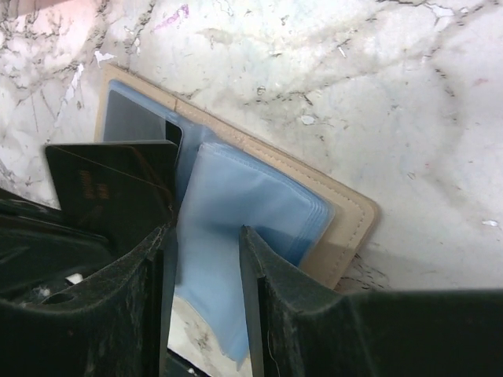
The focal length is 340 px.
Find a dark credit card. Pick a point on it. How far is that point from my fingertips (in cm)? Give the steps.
Where the fingertips would meet: pixel (207, 233), depth ≈ 14.9 cm
Dark credit card: pixel (112, 178), depth ≈ 14.7 cm
Ahead = object depth − fingertip depth = 14.7 − 14.9 = -0.2 cm
Right of the fingertips ≈ -4.1 cm
Down from the fingertips ≈ -2.4 cm
Total distance = √(ahead² + right² + down²) = √((-0.2)² + (-4.1)² + (-2.4)²) = 4.8 cm
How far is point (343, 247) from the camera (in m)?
0.129
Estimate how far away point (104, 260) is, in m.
0.166
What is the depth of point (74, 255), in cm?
16.0
